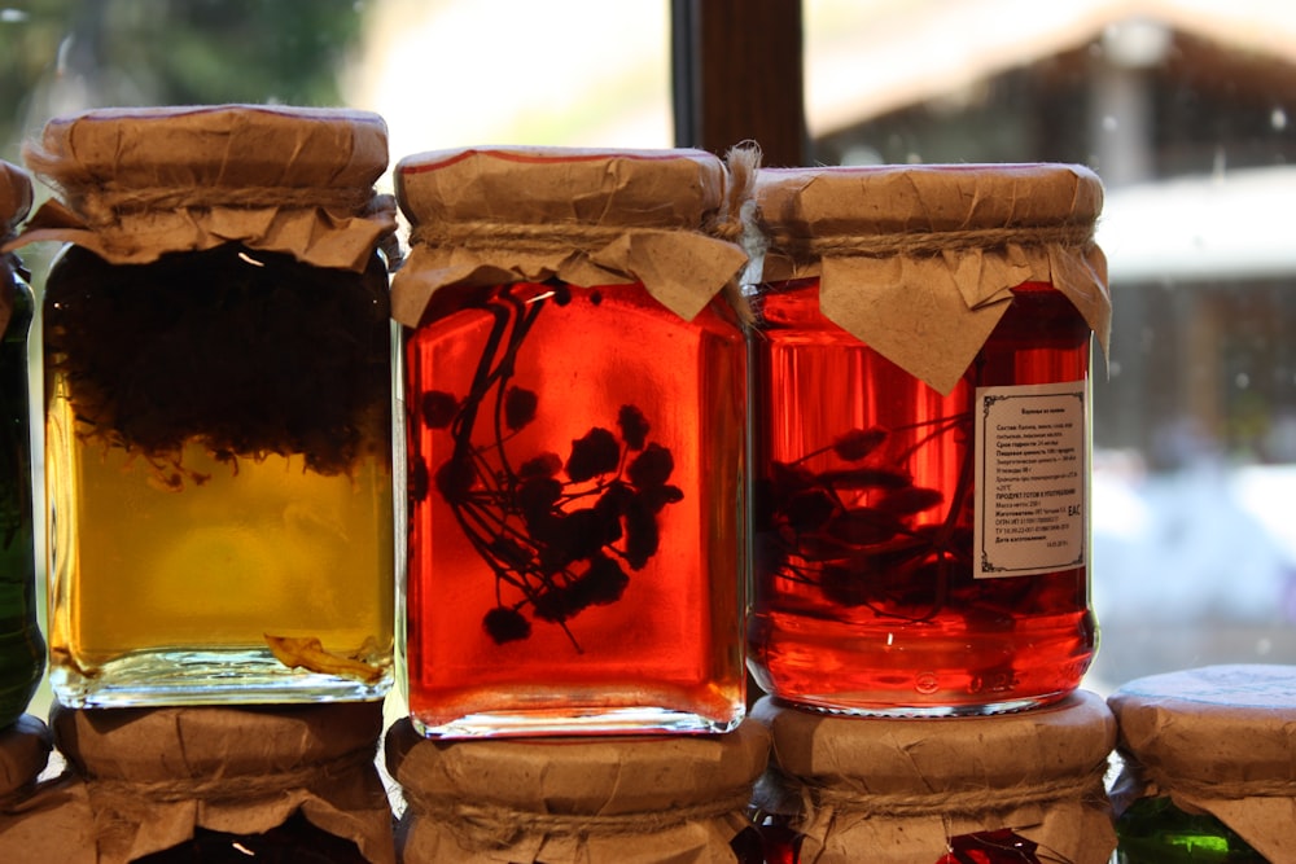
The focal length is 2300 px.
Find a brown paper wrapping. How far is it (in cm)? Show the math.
Position in the image: (214, 183)
Endpoints: (33, 170), (393, 204)
Span in the image = √((393 - 33)² + (204 - 170)²) = 362 px
Actual span ≈ 6.9 cm
Depth = focal length · actual span / span in the image = 2300 · 6.9 / 362 = 43.8 cm
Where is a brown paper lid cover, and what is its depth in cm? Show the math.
Position in the image: (581, 771)
Endpoints: (389, 768), (762, 768)
Span in the image = 762 - 389 = 373 px
Actual span ≈ 7.2 cm
Depth = focal length · actual span / span in the image = 2300 · 7.2 / 373 = 44.4 cm
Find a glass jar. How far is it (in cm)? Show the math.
Position in the image: (217, 407)
Endpoints: (217, 106), (222, 697)
Span in the image = √((222 - 217)² + (697 - 106)²) = 591 px
Actual span ≈ 11.3 cm
Depth = focal length · actual span / span in the image = 2300 · 11.3 / 591 = 44.0 cm
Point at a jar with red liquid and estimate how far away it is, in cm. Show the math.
Position in the image: (574, 443)
Endpoints: (569, 153), (579, 728)
Span in the image = √((579 - 569)² + (728 - 153)²) = 575 px
Actual span ≈ 11.0 cm
Depth = focal length · actual span / span in the image = 2300 · 11.0 / 575 = 44.0 cm
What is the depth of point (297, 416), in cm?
44.1
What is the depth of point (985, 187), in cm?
45.0
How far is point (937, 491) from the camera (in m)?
0.455
